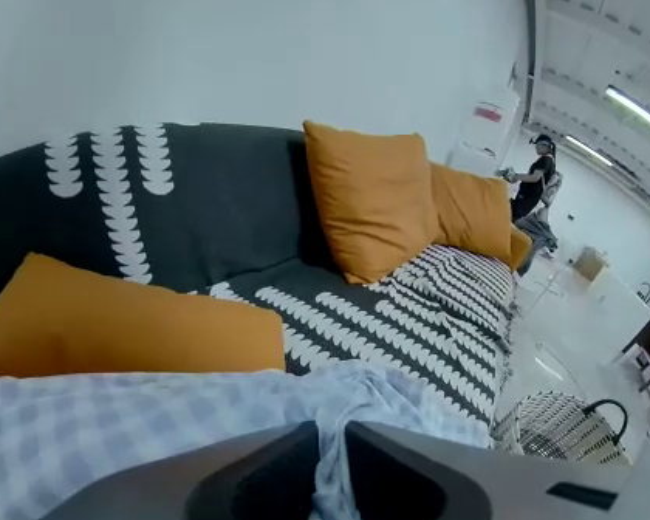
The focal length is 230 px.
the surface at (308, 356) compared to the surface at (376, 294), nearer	the surface at (308, 356)
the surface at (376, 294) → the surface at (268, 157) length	0.353 meters
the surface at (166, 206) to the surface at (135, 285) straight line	0.150 meters
